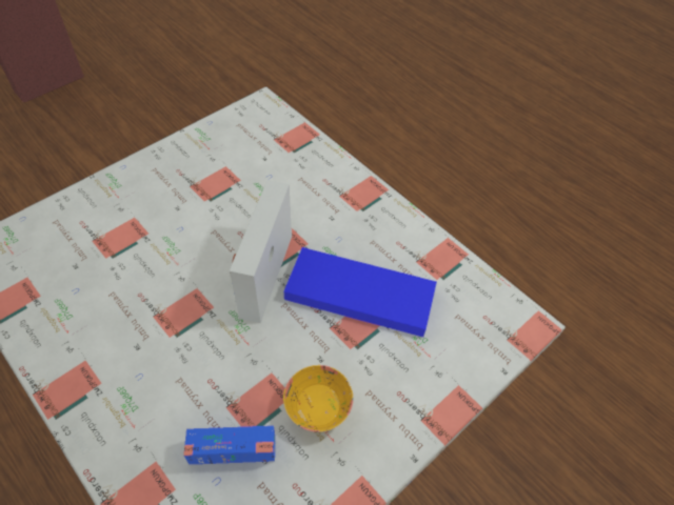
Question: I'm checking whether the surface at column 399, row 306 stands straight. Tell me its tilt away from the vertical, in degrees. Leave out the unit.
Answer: 90

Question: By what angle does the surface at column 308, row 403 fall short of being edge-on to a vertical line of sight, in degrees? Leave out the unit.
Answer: 90

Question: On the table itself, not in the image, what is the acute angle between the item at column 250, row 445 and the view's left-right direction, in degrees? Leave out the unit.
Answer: 3

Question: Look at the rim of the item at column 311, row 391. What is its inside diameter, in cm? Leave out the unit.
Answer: 8.8

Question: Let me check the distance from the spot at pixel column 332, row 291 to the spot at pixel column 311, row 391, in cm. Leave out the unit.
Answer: 15.2

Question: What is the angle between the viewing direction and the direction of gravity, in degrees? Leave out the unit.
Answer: 36

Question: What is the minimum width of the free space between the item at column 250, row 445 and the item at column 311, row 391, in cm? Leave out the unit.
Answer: 2.3

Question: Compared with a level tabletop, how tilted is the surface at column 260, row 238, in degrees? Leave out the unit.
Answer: 1

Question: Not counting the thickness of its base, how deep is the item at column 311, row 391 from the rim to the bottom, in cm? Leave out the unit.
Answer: 2.6

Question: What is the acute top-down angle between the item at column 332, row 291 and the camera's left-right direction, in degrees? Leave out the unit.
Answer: 16

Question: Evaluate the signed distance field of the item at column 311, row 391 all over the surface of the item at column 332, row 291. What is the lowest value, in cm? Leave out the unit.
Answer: 9.8

